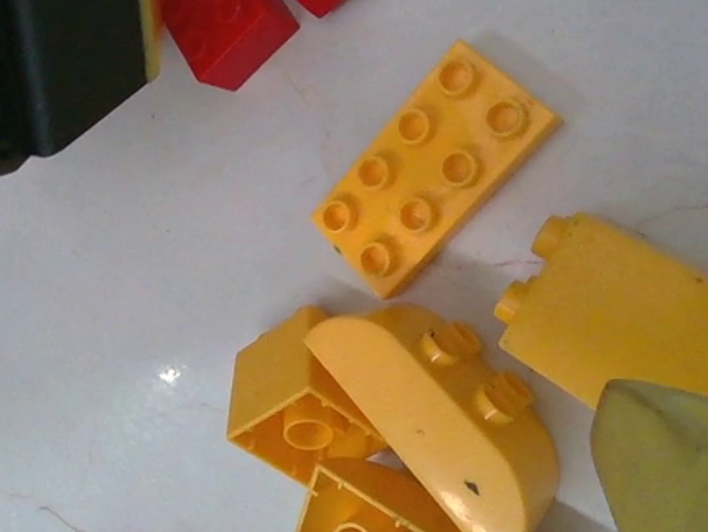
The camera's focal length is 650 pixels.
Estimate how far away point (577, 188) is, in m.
0.154
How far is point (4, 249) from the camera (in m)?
0.285
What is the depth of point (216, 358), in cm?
21.3
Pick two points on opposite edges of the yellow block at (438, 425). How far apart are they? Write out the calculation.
Real span ≈ 3.1 cm
Edges: (400, 457), (502, 372)
Span in the image = √((502 − 400)² + (457 − 372)²) = 133 px
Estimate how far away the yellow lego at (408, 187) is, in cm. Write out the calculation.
Real span ≈ 6.2 cm
Edges: (343, 256), (511, 80)
Span in the image = √((511 − 343)² + (256 − 80)²) = 243 px
Distance = focal length × real span / span in the image = 650 × 6.2 / 243 = 16.6 cm
